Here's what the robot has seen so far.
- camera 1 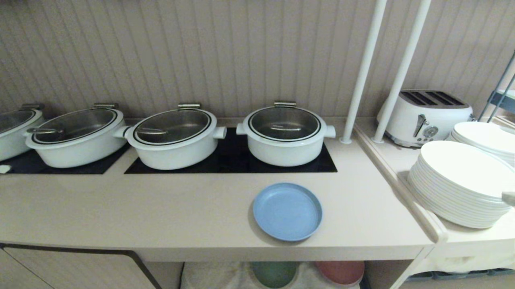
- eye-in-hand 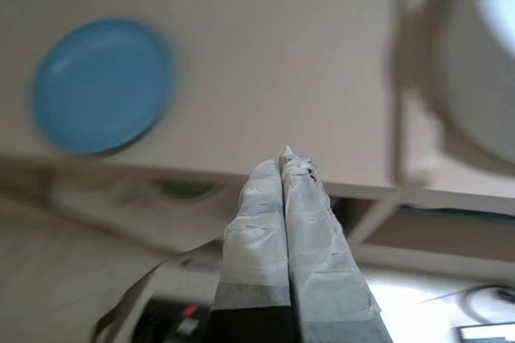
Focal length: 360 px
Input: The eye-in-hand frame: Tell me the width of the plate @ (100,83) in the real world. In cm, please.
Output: 19.7 cm
